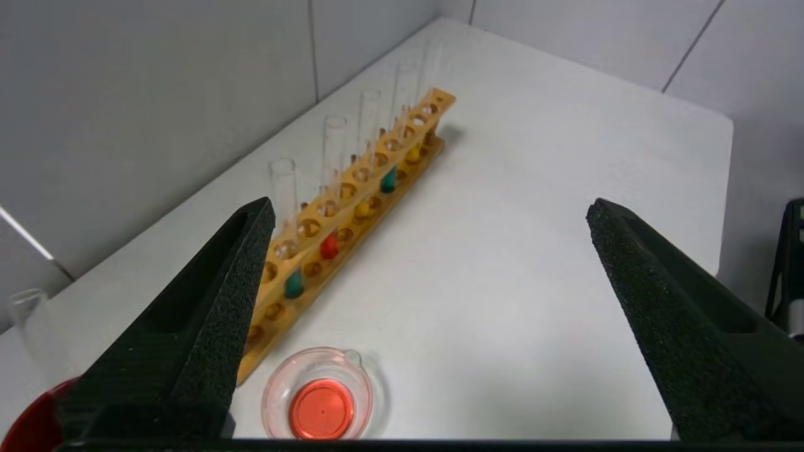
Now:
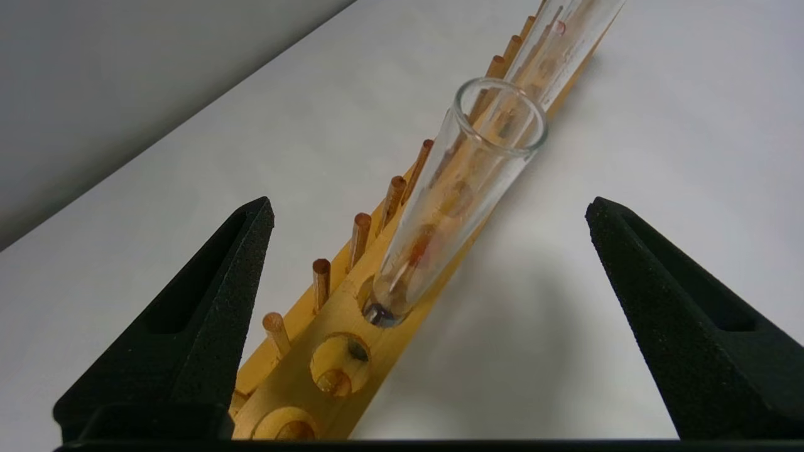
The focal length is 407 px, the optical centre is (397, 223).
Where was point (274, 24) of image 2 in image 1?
[255, 128]
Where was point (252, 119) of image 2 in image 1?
[242, 182]
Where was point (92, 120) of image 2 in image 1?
[156, 186]
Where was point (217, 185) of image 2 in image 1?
[221, 218]
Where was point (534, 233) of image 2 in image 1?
[404, 235]
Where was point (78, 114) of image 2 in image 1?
[150, 184]
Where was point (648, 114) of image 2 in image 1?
[492, 162]
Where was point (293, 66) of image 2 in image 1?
[267, 150]
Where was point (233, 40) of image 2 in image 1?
[231, 139]
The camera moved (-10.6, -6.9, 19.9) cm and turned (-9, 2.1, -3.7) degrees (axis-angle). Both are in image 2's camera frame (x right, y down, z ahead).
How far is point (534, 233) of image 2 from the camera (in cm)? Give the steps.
Same point in image 1: (404, 235)
Lens distortion: small
Without the rotation = (404, 235) rotated by (9, -2.1, 3.7) degrees = (390, 171)
Disparity in x = 390 − 534 = -144 px
Pixels from centre = 390 − 397 = -7 px
Depth = (focal length × move right − pixels from centre × move ahead) / disparity = (407 × (-10.6) − (-7) × 19.9) / (-144) = (-4314.2 − (-139.3)) / (-144) = -4174.9 / (-144) = 29.0 cm
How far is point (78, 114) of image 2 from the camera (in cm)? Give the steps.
Same point in image 1: (150, 184)
Lens distortion: small
Without the rotation = (150, 184) rotated by (9, -2.1, 3.7) degrees = (126, 99)
Disparity in x = 126 − 78 = 48 px
Pixels from centre = 126 − 397 = -271 px
Depth = (focal length × move right − pixels from centre × move ahead) / disparity = (407 × (-10.6) − (-271) × 19.9) / 48 = (-4314.2 − (-5392.9)) / 48 = 1078.7 / 48 = 22.5 cm
